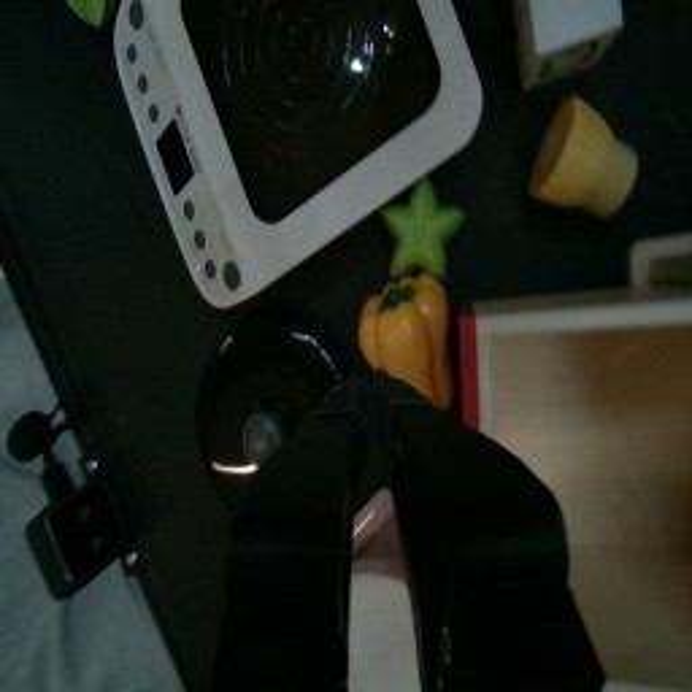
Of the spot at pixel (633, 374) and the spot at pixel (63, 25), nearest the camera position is the spot at pixel (633, 374).
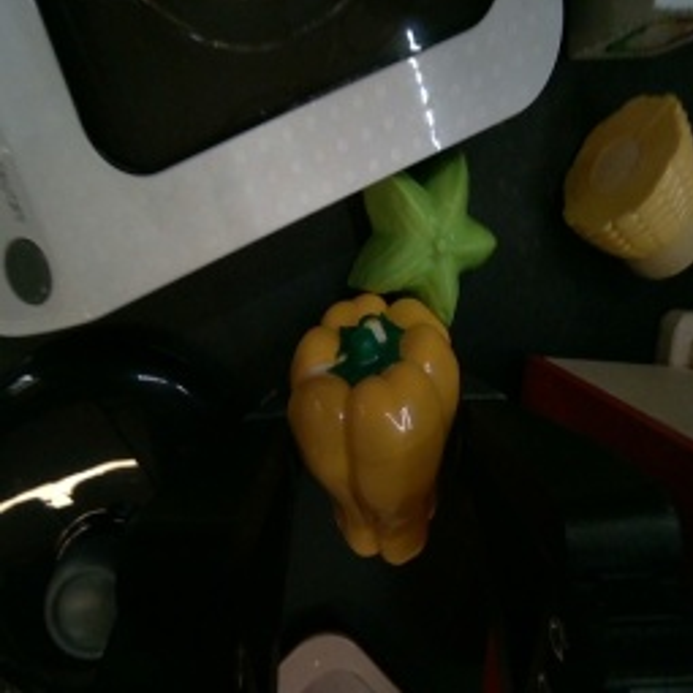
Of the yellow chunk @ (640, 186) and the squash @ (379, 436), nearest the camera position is the squash.
